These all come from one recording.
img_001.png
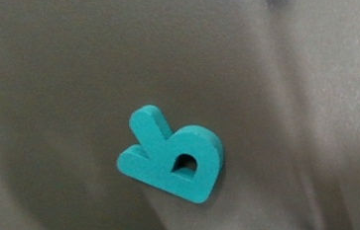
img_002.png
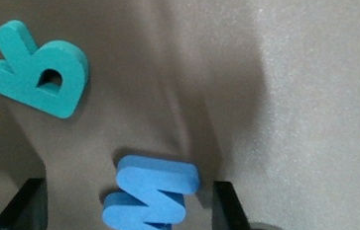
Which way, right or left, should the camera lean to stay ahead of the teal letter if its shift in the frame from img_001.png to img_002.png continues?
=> Left
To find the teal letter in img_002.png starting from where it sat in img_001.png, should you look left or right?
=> Left
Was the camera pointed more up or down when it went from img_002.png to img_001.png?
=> Up
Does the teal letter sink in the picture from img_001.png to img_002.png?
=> No
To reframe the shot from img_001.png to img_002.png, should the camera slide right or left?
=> Right
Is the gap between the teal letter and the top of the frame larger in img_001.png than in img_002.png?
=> Yes
